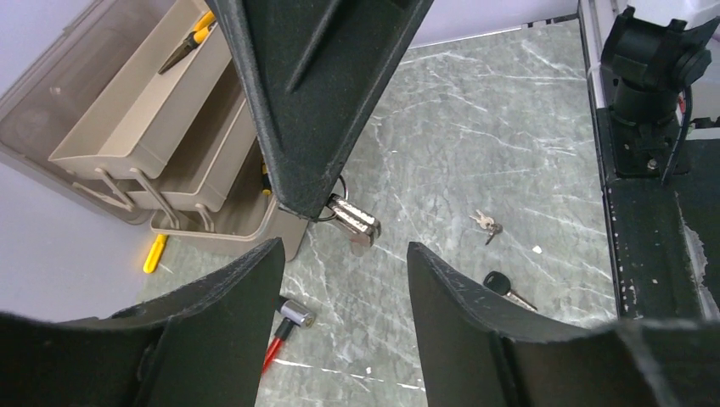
What lateral offset do the fingertips have to make up to be aligned with the small metal key seen at 353,220?
Right by 5 mm.

Estimate the distance between the camera and the small metal key seen at 353,220.
112 mm.

